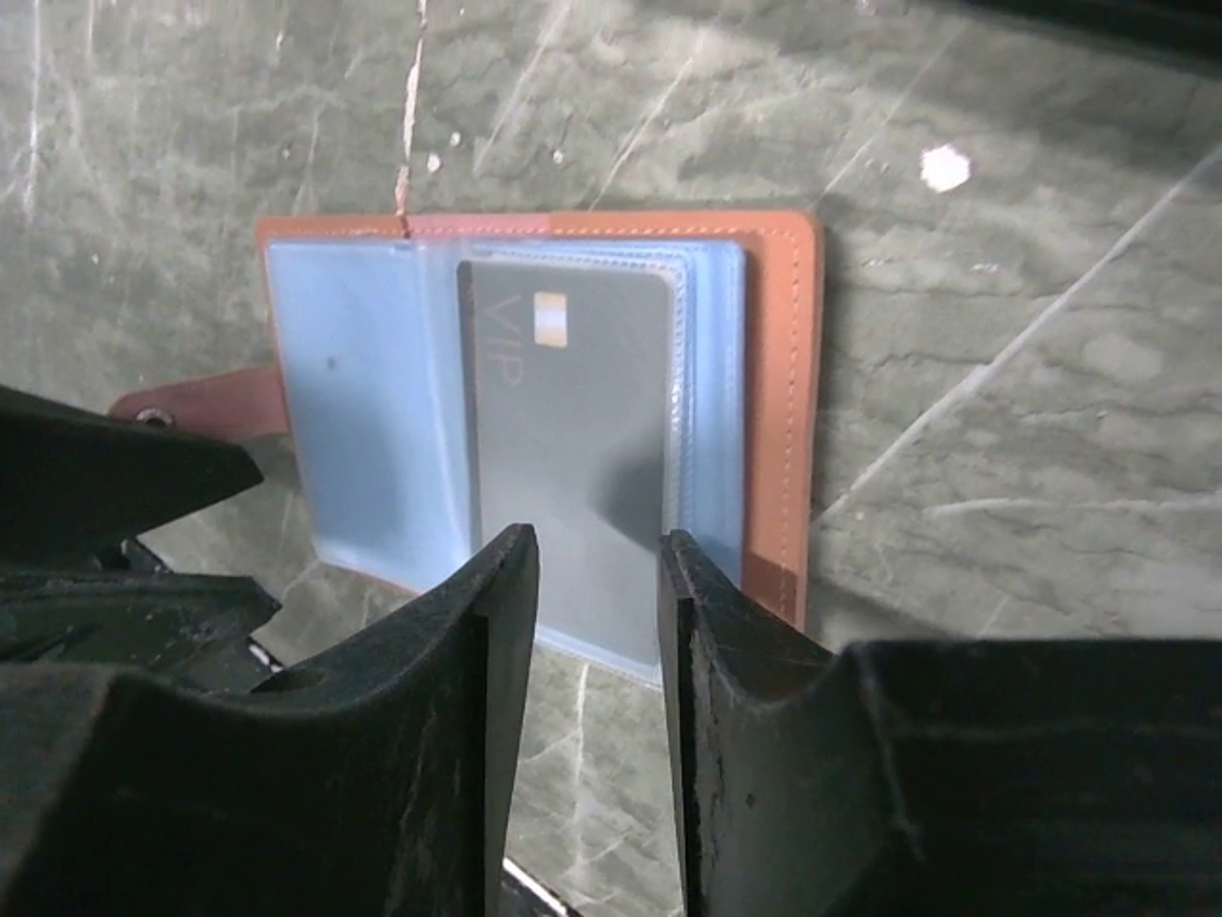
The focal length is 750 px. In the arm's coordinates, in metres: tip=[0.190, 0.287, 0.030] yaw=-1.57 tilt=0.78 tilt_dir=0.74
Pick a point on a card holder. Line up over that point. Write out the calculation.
Card holder: pixel (779, 383)
Going straight down, the gripper lands at: (640, 518)
Offset right in the image: about 0.027 m
Offset up in the image: about 0.032 m
Image right, in the arm's axes = (cos(yaw), sin(yaw)) = (cos(-1.57), sin(-1.57)) = (0.001, -1.000)
Image up, in the arm's axes = (-sin(yaw), cos(yaw)) = (1.000, 0.001)
Move = offset right * image right + offset up * image up = 0.027 * (0.001, -1.000) + 0.032 * (1.000, 0.001) = (0.032, -0.027) m
Goal = tip + move = (0.190, 0.287) + (0.032, -0.027) = (0.222, 0.260) m
Distance to move = sqrt(0.032^2 + (-0.027)^2) = 0.042 m
Lined up before moving (within 0.02 m)? 0.042 >= 0.02, so no
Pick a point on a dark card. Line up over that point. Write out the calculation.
Dark card: pixel (564, 411)
Going straight down, the gripper lands at: (640, 518)
Offset right in the image: about -0.019 m
Offset up in the image: about 0.020 m
Image right, in the arm's axes = (cos(yaw), sin(yaw)) = (cos(-1.57), sin(-1.57)) = (0.001, -1.000)
Image up, in the arm's axes = (-sin(yaw), cos(yaw)) = (1.000, 0.001)
Move = offset right * image right + offset up * image up = -0.019 * (0.001, -1.000) + 0.020 * (1.000, 0.001) = (0.020, 0.019) m
Goal = tip + move = (0.190, 0.287) + (0.020, 0.019) = (0.210, 0.306) m
Distance to move = sqrt(0.020^2 + 0.019^2) = 0.028 m
Lined up before moving (within 0.02 m)? 0.028 >= 0.02, so no
